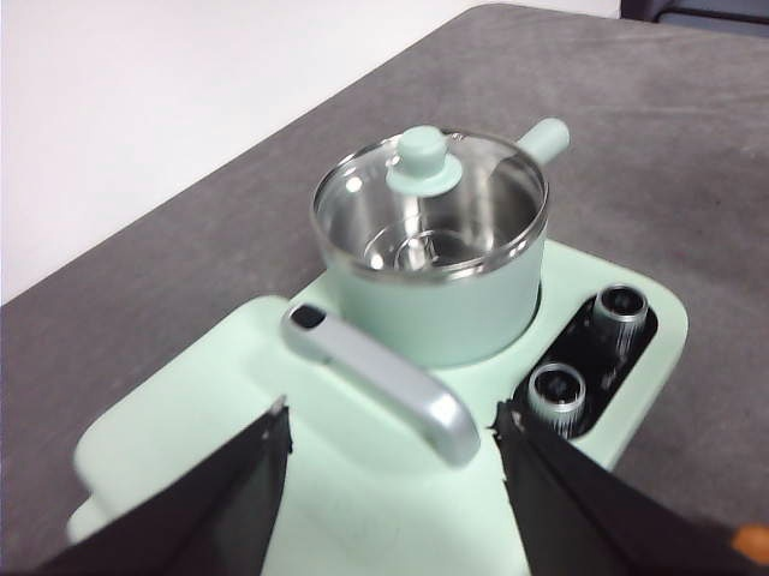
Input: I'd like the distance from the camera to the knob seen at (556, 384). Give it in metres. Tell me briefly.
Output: About 0.331 m from the camera.
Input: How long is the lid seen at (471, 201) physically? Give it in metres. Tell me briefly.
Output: Probably 0.151 m.
